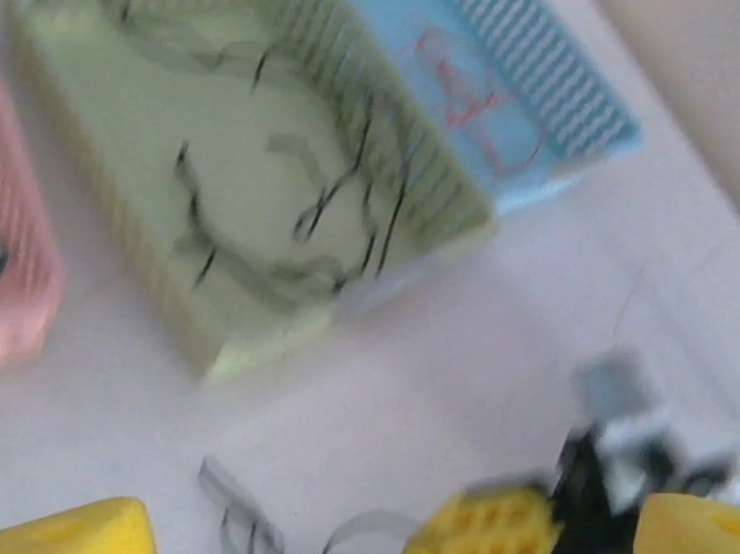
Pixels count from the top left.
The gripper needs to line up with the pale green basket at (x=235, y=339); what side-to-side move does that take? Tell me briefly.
From here, 7.5 centimetres left.

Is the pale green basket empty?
No, it has dark strands in it.

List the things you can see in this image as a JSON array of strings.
["pale green plastic basket", "blue plastic basket", "pink plastic basket", "black wires or cords", "red wires or cords", "yellow gripper fingers", "yellow and black object", "white surface"]

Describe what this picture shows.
A blurry view from a gripper shows pink, pale green and blue plastic baskets on a white surface, with dark cord-like strands in the green one and red strands in the blue one.

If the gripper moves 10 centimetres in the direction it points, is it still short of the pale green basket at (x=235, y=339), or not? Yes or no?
yes

